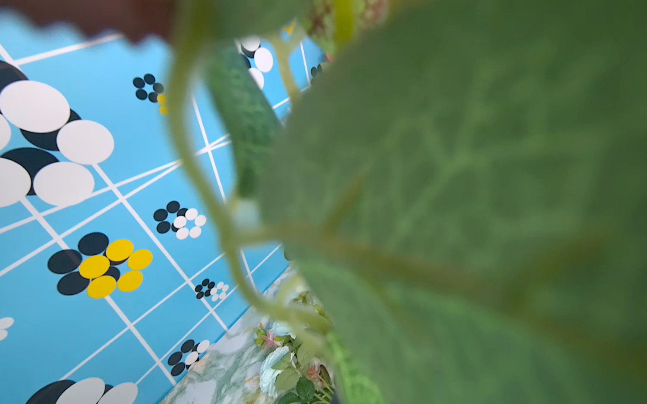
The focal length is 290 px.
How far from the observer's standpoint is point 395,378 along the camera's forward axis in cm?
6.2

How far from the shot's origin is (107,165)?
0.46m

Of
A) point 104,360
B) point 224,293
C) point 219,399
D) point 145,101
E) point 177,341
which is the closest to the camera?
point 145,101

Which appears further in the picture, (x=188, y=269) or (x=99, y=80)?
(x=188, y=269)

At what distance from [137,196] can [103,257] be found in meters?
0.10

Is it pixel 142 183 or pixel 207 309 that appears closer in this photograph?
pixel 142 183

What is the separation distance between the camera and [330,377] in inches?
20.70

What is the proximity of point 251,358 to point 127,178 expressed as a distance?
0.38 meters

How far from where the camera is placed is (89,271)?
480 millimetres

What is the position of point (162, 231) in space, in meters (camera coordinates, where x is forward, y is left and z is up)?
(0.537, 0.267, -0.046)

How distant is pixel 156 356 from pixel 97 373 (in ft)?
0.27

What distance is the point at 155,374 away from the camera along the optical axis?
593mm

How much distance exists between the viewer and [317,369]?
0.54 meters

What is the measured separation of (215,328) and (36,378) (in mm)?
255

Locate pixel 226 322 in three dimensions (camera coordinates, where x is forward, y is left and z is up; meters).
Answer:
(0.681, 0.207, -0.249)

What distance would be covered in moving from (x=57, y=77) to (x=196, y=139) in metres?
0.17

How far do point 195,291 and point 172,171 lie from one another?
229 mm

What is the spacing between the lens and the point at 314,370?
0.54 metres

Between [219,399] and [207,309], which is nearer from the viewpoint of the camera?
[219,399]

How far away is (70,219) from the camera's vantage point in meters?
0.45

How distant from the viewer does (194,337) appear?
63.4 centimetres

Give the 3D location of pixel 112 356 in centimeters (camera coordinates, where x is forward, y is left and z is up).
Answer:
(53.3, 33.8, -23.5)

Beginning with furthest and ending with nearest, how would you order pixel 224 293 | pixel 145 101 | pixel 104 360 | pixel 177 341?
pixel 224 293
pixel 177 341
pixel 104 360
pixel 145 101
